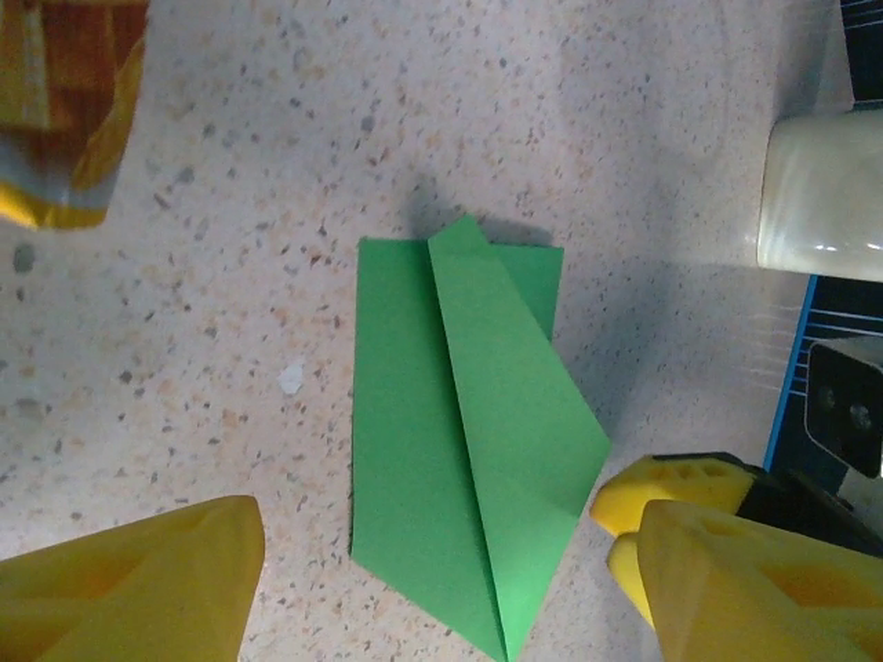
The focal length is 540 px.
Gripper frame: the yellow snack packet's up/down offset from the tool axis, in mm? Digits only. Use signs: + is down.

-73

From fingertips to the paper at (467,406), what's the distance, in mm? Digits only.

96

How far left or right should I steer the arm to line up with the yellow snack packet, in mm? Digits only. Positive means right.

-53

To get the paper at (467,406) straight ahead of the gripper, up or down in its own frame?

down

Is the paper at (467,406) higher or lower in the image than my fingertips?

higher

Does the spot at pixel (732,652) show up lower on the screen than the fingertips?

yes

